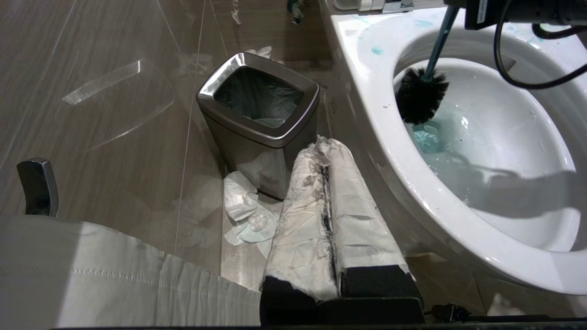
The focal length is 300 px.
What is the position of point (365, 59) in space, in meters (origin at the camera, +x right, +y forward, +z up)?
(0.111, 0.479, 0.168)

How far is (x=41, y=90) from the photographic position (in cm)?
21.8

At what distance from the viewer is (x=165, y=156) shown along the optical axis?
445mm

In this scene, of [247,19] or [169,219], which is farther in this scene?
[247,19]

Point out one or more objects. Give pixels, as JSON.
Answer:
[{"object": "steel bin", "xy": [259, 121]}]

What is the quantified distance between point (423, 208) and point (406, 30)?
0.318m

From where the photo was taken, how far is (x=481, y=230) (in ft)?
1.130

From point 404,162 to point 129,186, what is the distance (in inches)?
13.00

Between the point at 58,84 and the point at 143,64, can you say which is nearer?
the point at 58,84

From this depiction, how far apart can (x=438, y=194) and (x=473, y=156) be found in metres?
0.271

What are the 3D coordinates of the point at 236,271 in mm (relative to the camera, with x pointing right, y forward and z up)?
(-139, 695, -249)

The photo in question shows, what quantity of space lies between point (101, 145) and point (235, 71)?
41.7 centimetres

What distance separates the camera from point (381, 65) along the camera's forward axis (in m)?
0.473

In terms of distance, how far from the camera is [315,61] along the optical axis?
3.534 feet

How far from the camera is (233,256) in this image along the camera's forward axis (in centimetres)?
70.8

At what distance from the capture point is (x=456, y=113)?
0.602 meters

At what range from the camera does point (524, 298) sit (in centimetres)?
65.3

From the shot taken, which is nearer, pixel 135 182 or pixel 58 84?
pixel 58 84
